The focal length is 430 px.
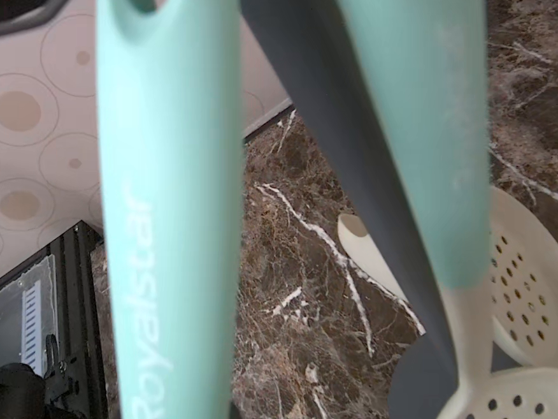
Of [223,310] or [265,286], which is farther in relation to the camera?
[265,286]

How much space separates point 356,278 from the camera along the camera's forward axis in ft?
1.513

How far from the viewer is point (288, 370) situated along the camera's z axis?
17.22 inches

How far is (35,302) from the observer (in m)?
0.601

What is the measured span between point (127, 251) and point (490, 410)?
22.0 centimetres

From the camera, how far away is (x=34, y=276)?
62.9 cm

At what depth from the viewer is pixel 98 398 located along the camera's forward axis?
1.603ft

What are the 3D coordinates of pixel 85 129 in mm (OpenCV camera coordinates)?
(-272, -105, 552)

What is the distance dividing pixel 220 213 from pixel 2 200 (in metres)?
0.651

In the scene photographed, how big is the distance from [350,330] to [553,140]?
249 millimetres

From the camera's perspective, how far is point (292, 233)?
512mm

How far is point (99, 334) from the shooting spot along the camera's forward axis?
0.537 m

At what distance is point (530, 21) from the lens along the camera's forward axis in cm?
54.1

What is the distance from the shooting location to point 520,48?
528 mm

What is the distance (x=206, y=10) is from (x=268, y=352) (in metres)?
0.433

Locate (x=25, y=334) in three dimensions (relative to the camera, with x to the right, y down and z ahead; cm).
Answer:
(-37.4, 17.5, 57.5)

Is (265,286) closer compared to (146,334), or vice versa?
(146,334)

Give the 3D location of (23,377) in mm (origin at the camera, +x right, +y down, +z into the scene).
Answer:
(-259, 160, 395)

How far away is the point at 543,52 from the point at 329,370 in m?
0.378
